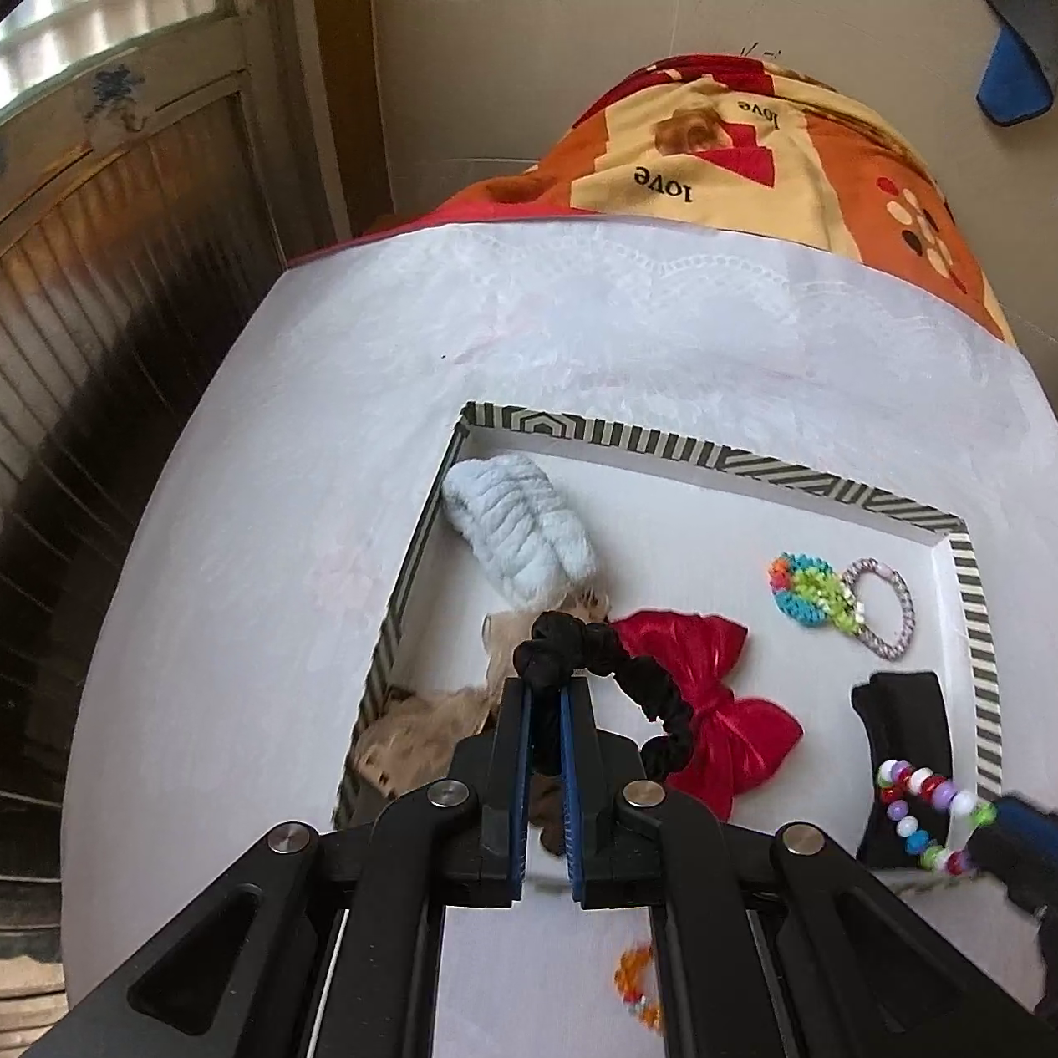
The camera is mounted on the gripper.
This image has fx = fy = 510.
**Question:** The white textured cloth @ x=531, y=545: which way does the red velvet bow have to move to get there, right or left?
**Answer:** left

**Question:** In the frame, which way do you look from the red velvet bow to find the white textured cloth @ x=531, y=545: down or up?
**Answer:** up

**Question:** Is the width of the white textured cloth @ x=531, y=545 greater than 1 inch? (Y/N)
**Answer:** Y

